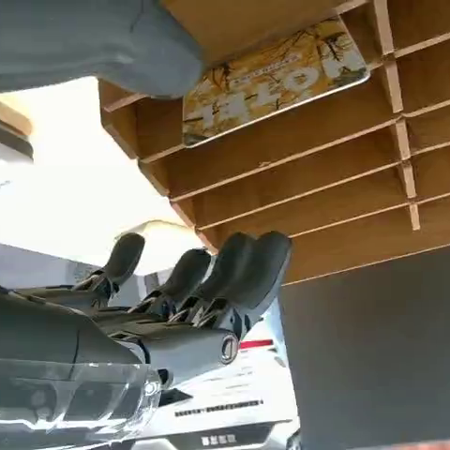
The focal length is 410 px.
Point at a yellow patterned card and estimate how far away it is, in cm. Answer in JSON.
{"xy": [309, 66], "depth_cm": 11.6}
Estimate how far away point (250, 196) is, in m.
0.199
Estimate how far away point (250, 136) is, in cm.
17.9
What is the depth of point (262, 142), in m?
0.177
